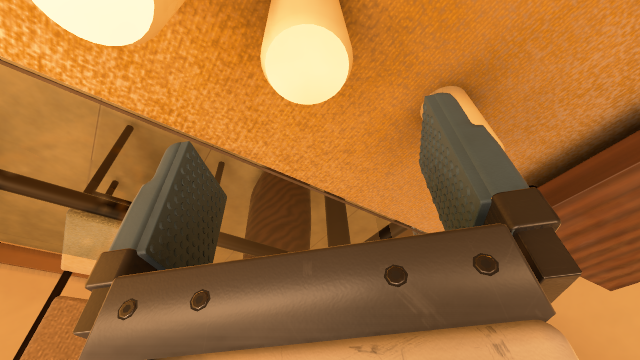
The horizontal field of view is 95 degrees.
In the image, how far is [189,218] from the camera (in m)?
0.113

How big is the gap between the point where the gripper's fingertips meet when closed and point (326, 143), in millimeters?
238

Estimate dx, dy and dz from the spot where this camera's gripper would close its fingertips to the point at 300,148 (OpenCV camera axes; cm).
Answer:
(-2.1, -2.8, 24.0)

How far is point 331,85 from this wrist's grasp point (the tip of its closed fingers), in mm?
71

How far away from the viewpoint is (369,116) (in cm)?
34.0

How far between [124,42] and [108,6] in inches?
0.60

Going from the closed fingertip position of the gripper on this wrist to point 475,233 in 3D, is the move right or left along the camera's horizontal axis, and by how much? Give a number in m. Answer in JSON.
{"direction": "right", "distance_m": 0.037}

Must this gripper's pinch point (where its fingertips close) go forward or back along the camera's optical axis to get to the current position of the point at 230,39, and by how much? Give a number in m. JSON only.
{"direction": "forward", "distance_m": 0.140}

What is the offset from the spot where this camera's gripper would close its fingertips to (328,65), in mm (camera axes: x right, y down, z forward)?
(9, -55, 42)

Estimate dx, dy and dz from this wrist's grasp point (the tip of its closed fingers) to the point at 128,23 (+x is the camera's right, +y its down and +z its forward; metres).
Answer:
(-0.083, -0.059, 0.003)

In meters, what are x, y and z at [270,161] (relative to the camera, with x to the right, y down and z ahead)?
(-0.065, -0.024, 0.385)

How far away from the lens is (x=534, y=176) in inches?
16.94

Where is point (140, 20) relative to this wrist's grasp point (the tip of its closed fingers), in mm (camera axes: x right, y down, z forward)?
(-77, -60, 2)

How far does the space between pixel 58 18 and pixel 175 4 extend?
0.050 metres

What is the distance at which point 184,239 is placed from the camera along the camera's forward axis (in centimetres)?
10.8

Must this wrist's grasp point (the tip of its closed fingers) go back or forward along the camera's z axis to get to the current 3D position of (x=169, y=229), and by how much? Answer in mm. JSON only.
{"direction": "back", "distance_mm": 32}

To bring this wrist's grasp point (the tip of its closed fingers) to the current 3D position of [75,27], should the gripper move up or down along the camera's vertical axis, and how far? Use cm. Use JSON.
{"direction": "up", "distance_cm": 5.7}

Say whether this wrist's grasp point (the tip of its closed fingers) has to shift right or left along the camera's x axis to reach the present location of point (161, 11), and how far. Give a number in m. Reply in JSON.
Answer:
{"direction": "left", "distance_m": 0.069}

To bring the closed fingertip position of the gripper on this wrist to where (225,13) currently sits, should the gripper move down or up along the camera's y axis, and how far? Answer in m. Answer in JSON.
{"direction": "up", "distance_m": 0.132}
